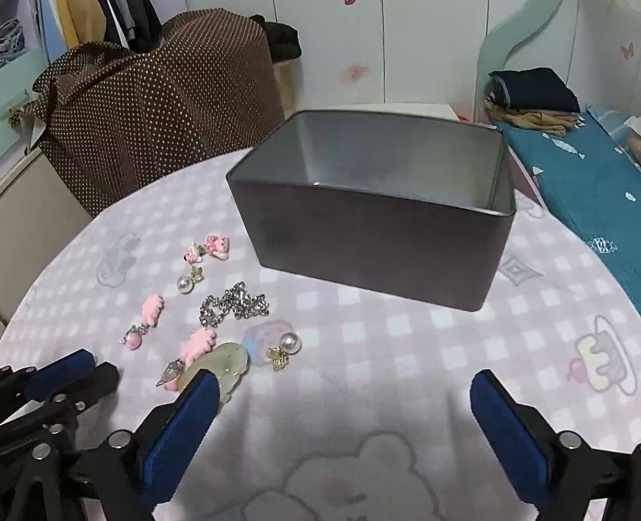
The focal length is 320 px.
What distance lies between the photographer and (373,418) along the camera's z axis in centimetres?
13.3

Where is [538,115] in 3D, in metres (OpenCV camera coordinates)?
(0.713, -0.506, 0.821)

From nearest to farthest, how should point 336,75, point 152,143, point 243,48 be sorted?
point 152,143
point 243,48
point 336,75

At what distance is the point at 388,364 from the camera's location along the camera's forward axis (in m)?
0.150

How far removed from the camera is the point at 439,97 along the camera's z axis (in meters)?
1.137

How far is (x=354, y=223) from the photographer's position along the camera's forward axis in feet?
0.491

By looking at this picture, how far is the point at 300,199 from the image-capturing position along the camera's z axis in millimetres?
152

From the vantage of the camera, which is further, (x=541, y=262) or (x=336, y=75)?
(x=336, y=75)

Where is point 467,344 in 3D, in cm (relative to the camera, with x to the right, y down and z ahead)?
(7.5, 4.3, 14.9)

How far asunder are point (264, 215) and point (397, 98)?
4.072 ft

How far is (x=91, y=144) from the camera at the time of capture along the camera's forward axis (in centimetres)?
60.3

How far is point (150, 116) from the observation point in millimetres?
524

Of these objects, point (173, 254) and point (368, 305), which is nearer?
point (368, 305)

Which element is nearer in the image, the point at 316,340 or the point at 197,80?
the point at 316,340

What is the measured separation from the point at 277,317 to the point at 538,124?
1116mm

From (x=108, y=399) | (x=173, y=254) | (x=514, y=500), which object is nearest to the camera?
(x=514, y=500)

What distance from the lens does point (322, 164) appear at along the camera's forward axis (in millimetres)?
245

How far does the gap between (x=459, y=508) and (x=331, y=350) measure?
0.331ft

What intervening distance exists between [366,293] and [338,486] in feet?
0.347

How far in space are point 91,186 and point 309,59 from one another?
908 millimetres

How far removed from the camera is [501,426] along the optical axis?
0.249ft

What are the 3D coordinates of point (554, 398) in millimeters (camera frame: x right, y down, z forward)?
(115, 67, 117)

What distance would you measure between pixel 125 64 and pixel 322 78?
0.856m
